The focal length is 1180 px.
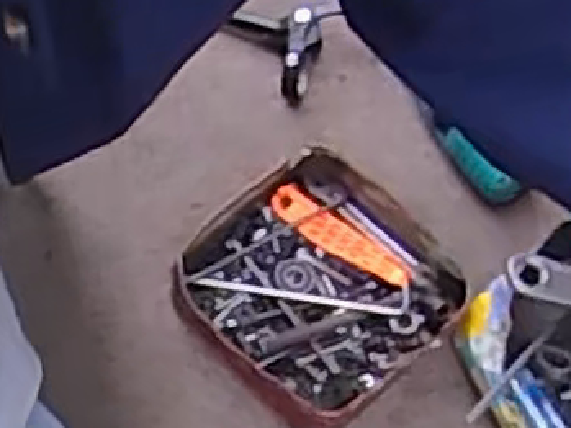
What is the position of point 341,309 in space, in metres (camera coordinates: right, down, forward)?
(0.039, 0.067, 0.838)

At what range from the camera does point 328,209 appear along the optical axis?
2.845 feet

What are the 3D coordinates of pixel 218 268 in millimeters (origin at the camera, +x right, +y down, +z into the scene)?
(-48, 39, 837)

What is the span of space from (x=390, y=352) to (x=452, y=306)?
54 millimetres

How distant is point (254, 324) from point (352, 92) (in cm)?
22.4

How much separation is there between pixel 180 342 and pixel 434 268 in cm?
18.6

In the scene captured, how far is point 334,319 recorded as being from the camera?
2.738 ft

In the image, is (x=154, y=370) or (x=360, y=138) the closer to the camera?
(x=154, y=370)

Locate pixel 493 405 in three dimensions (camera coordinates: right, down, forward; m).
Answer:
(0.136, 0.126, 0.788)

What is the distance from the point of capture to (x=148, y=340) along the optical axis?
832 millimetres

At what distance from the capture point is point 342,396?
81.1 cm

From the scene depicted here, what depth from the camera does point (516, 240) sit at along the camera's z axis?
89.5 centimetres

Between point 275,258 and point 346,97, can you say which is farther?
point 346,97

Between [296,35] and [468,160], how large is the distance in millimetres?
162

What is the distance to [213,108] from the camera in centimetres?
89.5

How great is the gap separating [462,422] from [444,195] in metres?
0.183

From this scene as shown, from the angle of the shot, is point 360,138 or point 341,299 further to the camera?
point 360,138

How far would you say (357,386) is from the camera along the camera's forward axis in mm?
815

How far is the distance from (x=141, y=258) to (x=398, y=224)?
0.187 metres

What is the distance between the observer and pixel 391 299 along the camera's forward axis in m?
0.841

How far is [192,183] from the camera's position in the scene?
0.873 m
